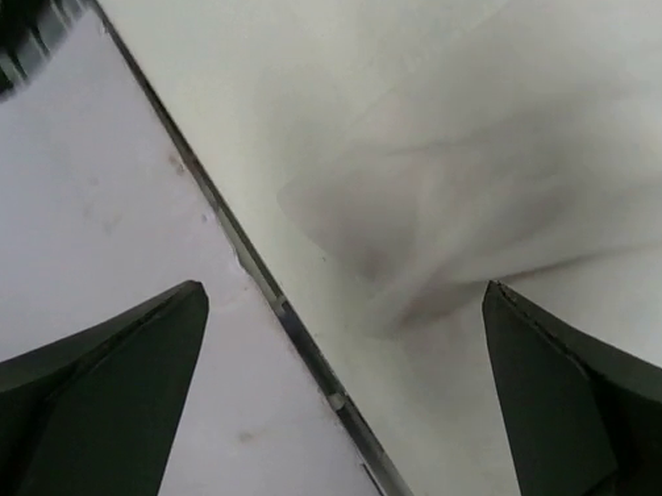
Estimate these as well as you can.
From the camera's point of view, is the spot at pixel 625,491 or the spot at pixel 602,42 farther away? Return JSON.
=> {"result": "spot at pixel 602,42"}
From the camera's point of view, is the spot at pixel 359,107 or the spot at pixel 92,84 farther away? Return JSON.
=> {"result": "spot at pixel 92,84"}
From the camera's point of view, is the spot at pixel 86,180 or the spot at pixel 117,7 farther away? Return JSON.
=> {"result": "spot at pixel 86,180"}
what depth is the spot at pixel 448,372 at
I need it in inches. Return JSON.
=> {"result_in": 10.0}
